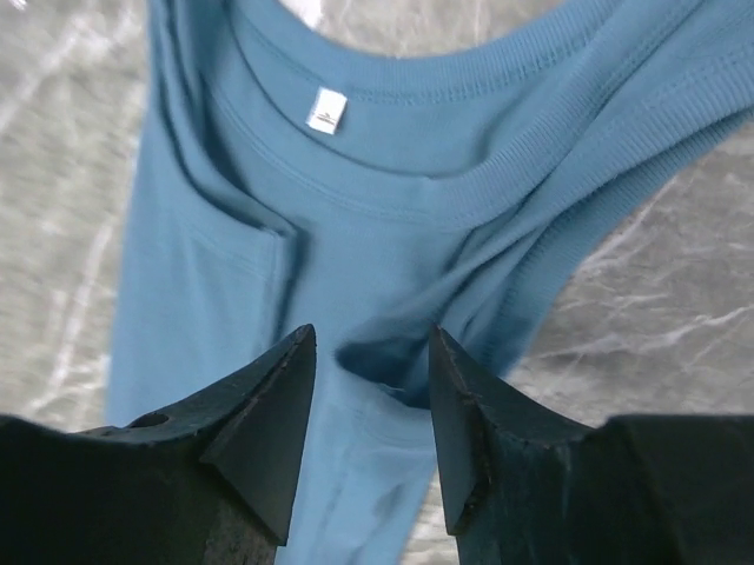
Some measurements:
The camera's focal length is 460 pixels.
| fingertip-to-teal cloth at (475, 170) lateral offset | 3.8 cm right. |
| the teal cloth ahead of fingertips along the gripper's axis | 6.2 cm. |
